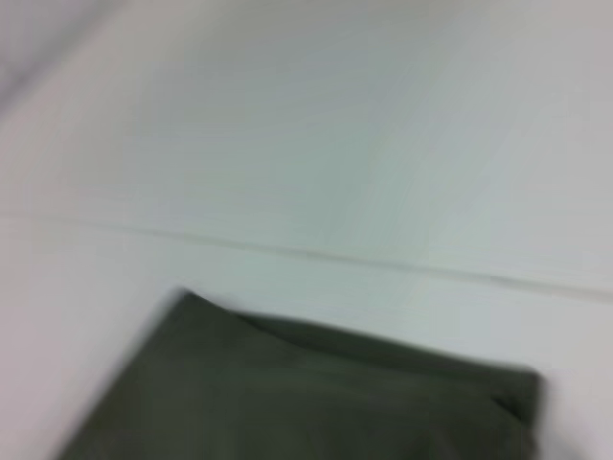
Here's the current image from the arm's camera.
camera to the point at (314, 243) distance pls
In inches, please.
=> 18 in
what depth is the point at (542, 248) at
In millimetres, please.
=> 384 mm
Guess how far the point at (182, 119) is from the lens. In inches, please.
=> 27 in
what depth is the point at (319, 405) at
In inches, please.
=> 14 in
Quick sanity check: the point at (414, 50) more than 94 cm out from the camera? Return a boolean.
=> false
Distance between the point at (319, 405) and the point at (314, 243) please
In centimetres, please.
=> 14 cm
